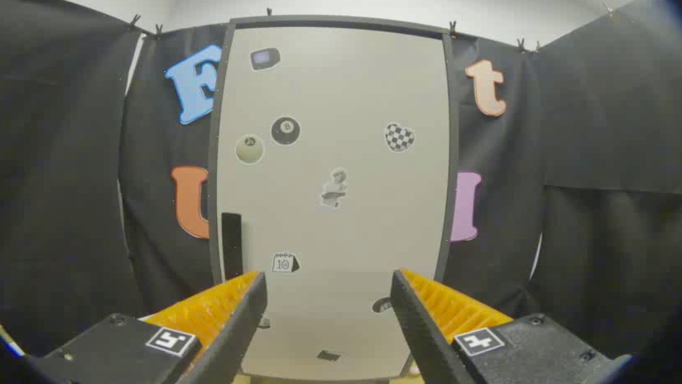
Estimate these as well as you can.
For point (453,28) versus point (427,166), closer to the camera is point (427,166).
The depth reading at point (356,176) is 39.2 cm.
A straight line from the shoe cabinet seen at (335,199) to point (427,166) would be 15.1 cm long.
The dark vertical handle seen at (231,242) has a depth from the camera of 36.0 cm.
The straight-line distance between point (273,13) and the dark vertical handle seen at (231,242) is 126.8 cm.
